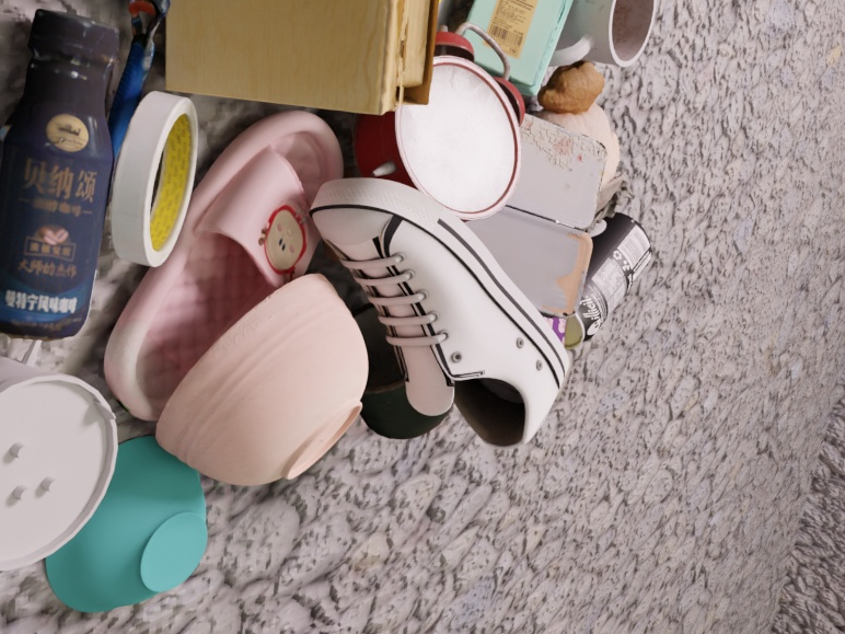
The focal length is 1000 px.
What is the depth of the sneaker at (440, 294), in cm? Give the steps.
Edge pixels: (322, 185), (534, 436)
Physical span across the view: about 22.0 cm
Apparent span = sqrt((534 - 322)^2 + (436 - 185)^2) = 329 px
Distance from the camera = focal length * physical span / apparent span = 1000 * 22.0 / 329 = 66.9 cm
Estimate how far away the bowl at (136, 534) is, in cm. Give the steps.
Edge pixels: (175, 456), (75, 610)
Physical span across the view: about 11.7 cm
Apparent span = sqrt((175 - 75)^2 + (610 - 456)^2) = 184 px
Distance from the camera = focal length * physical span / apparent span = 1000 * 11.7 / 184 = 63.6 cm
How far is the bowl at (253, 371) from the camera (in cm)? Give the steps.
Edge pixels: (166, 451), (332, 284)
Physical span across the view: about 14.9 cm
Apparent span = sqrt((332 - 166)^2 + (451 - 284)^2) = 235 px
Distance from the camera = focal length * physical span / apparent span = 1000 * 14.9 / 235 = 63.4 cm
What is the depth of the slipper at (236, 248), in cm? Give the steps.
Edge pixels: (316, 115), (137, 417)
Physical span across the view: about 22.1 cm
Apparent span = sqrt((316 - 137)^2 + (417 - 115)^2) = 351 px
Distance from the camera = focal length * physical span / apparent span = 1000 * 22.1 / 351 = 63.0 cm
